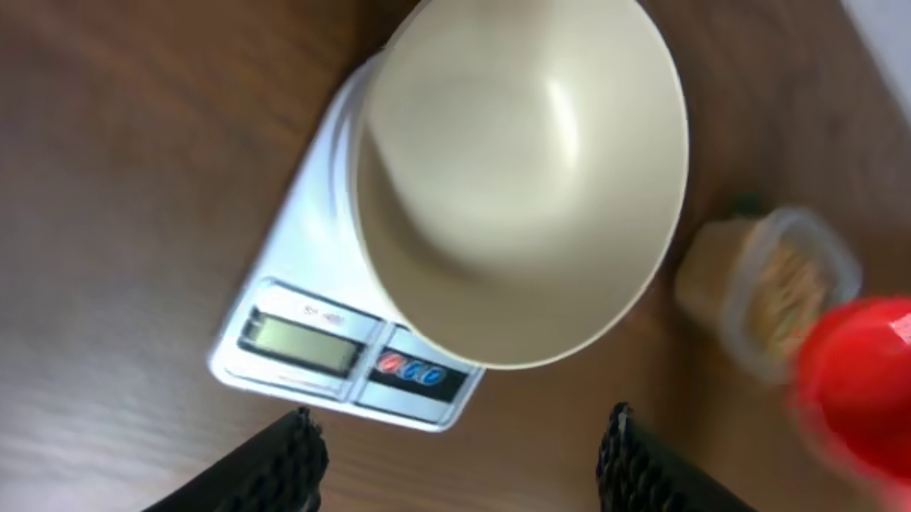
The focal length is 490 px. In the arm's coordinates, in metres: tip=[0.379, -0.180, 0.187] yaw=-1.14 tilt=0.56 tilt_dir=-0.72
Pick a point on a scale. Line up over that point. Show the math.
Scale: at (320, 347)
Where the gripper would land: (290, 266)
Error right in the picture: about 0.012 m
Error up in the picture: about -0.047 m
Picture right, in the arm's axes = (cos(yaw), sin(yaw)) = (cos(-1.14), sin(-1.14)) = (0.418, -0.909)
Picture up, in the arm's axes = (-sin(yaw), cos(yaw)) = (0.909, 0.418)
Move = error right * picture right + error up * picture up = 0.012 * (0.418, -0.909) + (-0.047) * (0.909, 0.418) = (-0.038, -0.031) m
Target = tip + move = (0.379, -0.180) + (-0.038, -0.031) = (0.341, -0.211) m
Length of the move = sqrt((-0.038)^2 + (-0.031)^2) = 0.049 m
Lined up before the move (within 0.02 m)? 0.049 >= 0.02, so no
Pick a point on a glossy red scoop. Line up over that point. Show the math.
Glossy red scoop: at (871, 355)
Where the gripper would land: (290, 266)
Error right in the picture: about 0.174 m
Error up in the picture: about -0.016 m
Picture right, in the arm's axes = (cos(yaw), sin(yaw)) = (cos(-1.14), sin(-1.14)) = (0.418, -0.909)
Picture up, in the arm's axes = (-sin(yaw), cos(yaw)) = (0.909, 0.418)
Move = error right * picture right + error up * picture up = 0.174 * (0.418, -0.909) + (-0.016) * (0.909, 0.418) = (0.058, -0.165) m
Target = tip + move = (0.379, -0.180) + (0.058, -0.165) = (0.437, -0.345) m
Length of the move = sqrt(0.058^2 + (-0.165)^2) = 0.175 m
Lined up before the move (within 0.02 m)? 0.175 >= 0.02, so no
